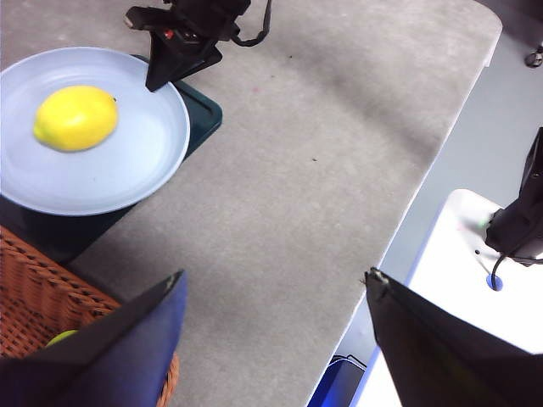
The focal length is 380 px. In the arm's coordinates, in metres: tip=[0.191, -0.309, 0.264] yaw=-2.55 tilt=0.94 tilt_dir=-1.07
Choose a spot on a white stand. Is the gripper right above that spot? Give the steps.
White stand: at (475, 246)
Spot straight below the gripper: (243, 389)
Offset right in the picture ≈ 0.262 m
Offset up in the picture ≈ 0.154 m
Picture right, in the arm's axes = (cos(yaw), sin(yaw)) = (cos(-2.55), sin(-2.55)) = (-0.830, -0.558)
Picture up, in the arm's axes = (-sin(yaw), cos(yaw)) = (0.558, -0.830)
Move = offset right × picture right + offset up × picture up = 0.262 × (-0.830, -0.558) + 0.154 × (0.558, -0.830) = (-0.132, -0.274) m
Target = tip + move = (0.191, -0.309) + (-0.132, -0.274) = (0.059, -0.583) m
Length of the move = √((-0.132)² + (-0.274)²) = 0.304 m
Lined up (within 0.02 m)? 0.304 ≥ 0.02, so no
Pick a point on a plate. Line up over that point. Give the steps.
Plate: at (128, 170)
Spot straight below the gripper: (243, 389)
Offset right in the picture ≈ -0.138 m
Offset up in the picture ≈ 0.217 m
Picture right, in the arm's axes = (cos(yaw), sin(yaw)) = (cos(-2.55), sin(-2.55)) = (-0.830, -0.558)
Picture up, in the arm's axes = (-sin(yaw), cos(yaw)) = (0.558, -0.830)
Move = offset right × picture right + offset up × picture up = -0.138 × (-0.830, -0.558) + 0.217 × (0.558, -0.830) = (0.236, -0.103) m
Target = tip + move = (0.191, -0.309) + (0.236, -0.103) = (0.427, -0.412) m
Length of the move = √(0.236² + (-0.103)²) = 0.257 m
Lined up already (within 0.02 m)? 0.257 ≥ 0.02, so no
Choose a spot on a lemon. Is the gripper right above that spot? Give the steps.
Lemon: at (75, 117)
Spot straight below the gripper: (243, 389)
Offset right in the picture ≈ -0.183 m
Offset up in the picture ≈ 0.237 m
Picture right, in the arm's axes = (cos(yaw), sin(yaw)) = (cos(-2.55), sin(-2.55)) = (-0.830, -0.558)
Picture up, in the arm's axes = (-sin(yaw), cos(yaw)) = (0.558, -0.830)
Move = offset right × picture right + offset up × picture up = -0.183 × (-0.830, -0.558) + 0.237 × (0.558, -0.830) = (0.284, -0.095) m
Target = tip + move = (0.191, -0.309) + (0.284, -0.095) = (0.475, -0.404) m
Length of the move = √(0.284² + (-0.095)²) = 0.299 m
Lined up (within 0.02 m)? 0.299 ≥ 0.02, so no
